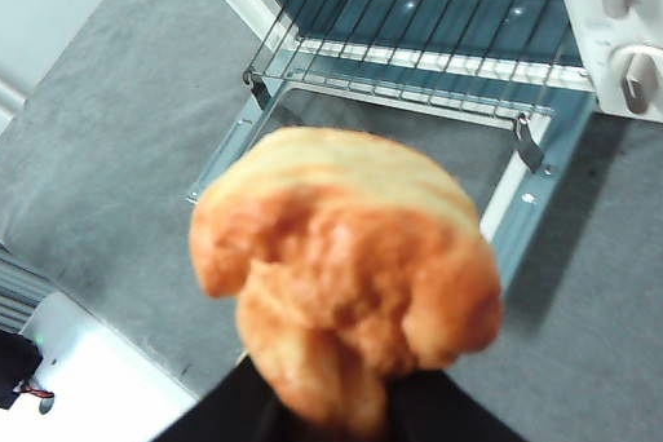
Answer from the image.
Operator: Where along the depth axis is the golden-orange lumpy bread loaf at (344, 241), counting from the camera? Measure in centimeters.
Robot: about 8.0 centimeters
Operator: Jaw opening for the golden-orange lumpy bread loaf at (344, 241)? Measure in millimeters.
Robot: about 44 millimeters
